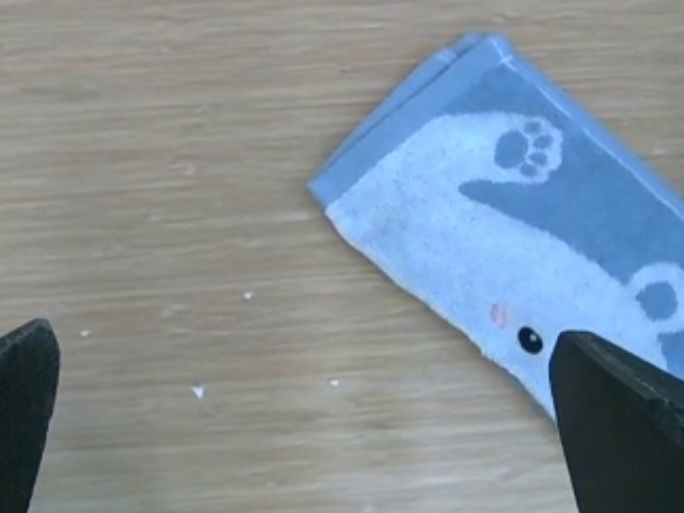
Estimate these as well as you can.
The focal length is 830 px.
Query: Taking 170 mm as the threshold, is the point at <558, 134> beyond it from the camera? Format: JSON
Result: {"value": true}
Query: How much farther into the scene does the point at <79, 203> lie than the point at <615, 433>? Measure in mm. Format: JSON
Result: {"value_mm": 296}
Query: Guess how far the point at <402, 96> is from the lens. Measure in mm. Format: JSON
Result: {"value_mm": 423}
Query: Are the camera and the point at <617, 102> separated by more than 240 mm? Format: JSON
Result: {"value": true}
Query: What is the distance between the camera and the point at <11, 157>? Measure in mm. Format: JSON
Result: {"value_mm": 423}
